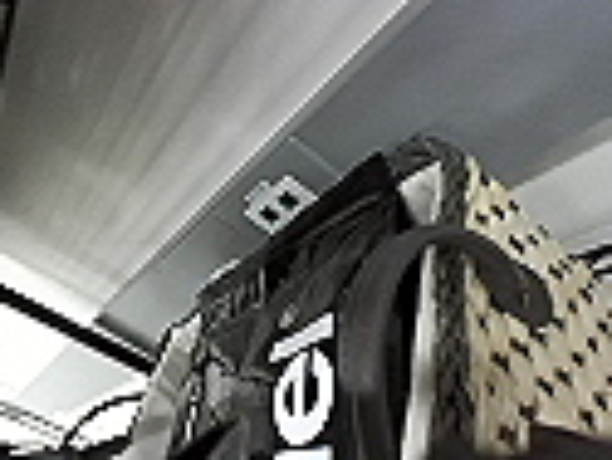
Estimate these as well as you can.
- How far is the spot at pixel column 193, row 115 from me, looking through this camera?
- approximately 0.374 m
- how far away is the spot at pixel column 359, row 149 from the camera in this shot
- approximately 0.307 m
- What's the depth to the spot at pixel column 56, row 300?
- approximately 0.740 m
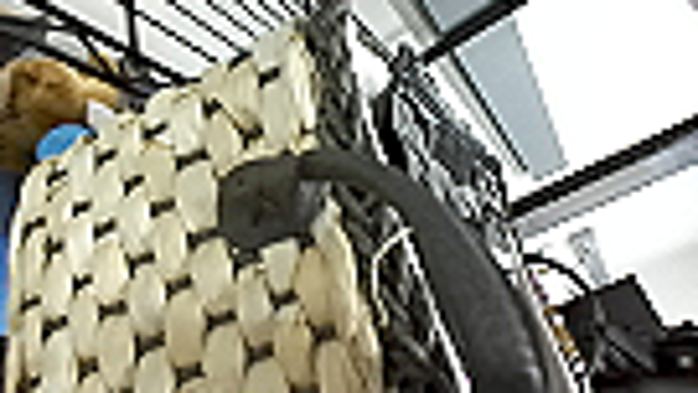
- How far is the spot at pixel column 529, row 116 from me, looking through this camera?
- approximately 1.097 m
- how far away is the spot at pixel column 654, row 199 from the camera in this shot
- approximately 2.357 m
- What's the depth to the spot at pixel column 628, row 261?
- approximately 3.276 m
